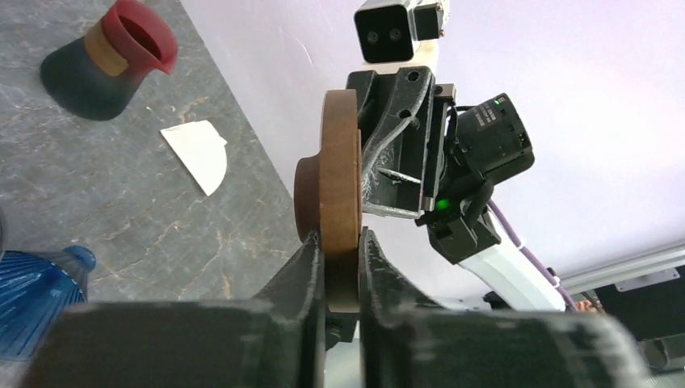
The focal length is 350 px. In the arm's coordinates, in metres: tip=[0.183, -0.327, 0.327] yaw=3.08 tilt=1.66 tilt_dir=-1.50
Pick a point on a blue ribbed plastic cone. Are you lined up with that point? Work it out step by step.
Blue ribbed plastic cone: pixel (44, 278)
Going straight down, the gripper lands: below the image
Error right in the image ≈ -0.034 m
Error up in the image ≈ 0.089 m
Image right, in the arm's axes = (cos(yaw), sin(yaw)) = (cos(3.08), sin(3.08)) = (-0.998, 0.062)
Image up, in the arm's axes = (-sin(yaw), cos(yaw)) = (-0.062, -0.998)
Move = error right · image right + error up · image up = -0.034 · (-0.998, 0.062) + 0.089 · (-0.062, -0.998) = (0.028, -0.091) m
Target = tip + move = (0.183, -0.327) + (0.028, -0.091) = (0.211, -0.418) m
Length of the move = √(0.028² + (-0.091)²) = 0.095 m
Lined up (within 0.02 m)? 0.095 ≥ 0.02, so no
